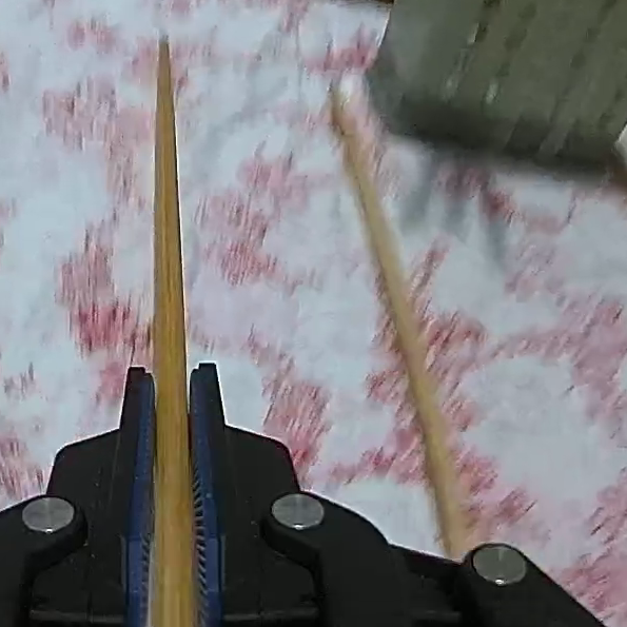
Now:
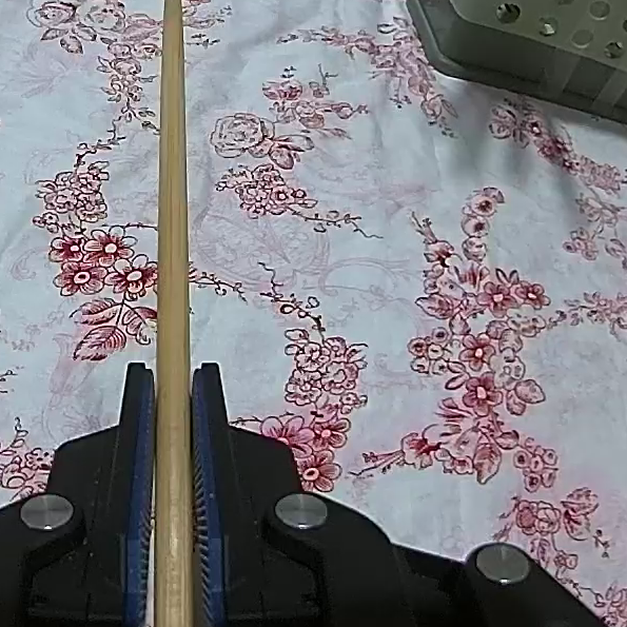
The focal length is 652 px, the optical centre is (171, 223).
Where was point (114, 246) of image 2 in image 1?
[122, 312]
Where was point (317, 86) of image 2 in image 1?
[285, 160]
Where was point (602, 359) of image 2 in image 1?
[536, 385]
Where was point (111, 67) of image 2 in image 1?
[108, 155]
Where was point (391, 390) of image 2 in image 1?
[351, 418]
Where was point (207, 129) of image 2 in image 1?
[193, 205]
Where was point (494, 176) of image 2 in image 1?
[442, 230]
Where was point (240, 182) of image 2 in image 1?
[223, 251]
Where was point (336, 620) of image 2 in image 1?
on the gripper
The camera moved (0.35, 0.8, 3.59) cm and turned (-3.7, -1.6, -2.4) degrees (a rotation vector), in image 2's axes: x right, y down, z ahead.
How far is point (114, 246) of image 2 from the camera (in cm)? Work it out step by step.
Same point in image 1: (122, 312)
Lens distortion: small
Without the rotation = (122, 312) rotated by (3.7, 1.6, 2.4) degrees = (138, 268)
Shift in x = 138 − 114 = 24 px
Pixels from centre = 138 − 171 = -33 px
Depth = (focal length × move right − pixels from centre × move ahead) ÷ shift = (652 × 0.35 − (-33) × 3.59) ÷ 24 = (228.2 − (-118.47)) ÷ 24 = 346.67 ÷ 24 = 14.4 cm
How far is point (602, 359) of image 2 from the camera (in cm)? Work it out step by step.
Same point in image 1: (536, 385)
Lens distortion: too large to triangulate
Estimated depth ≈ 15.0 cm
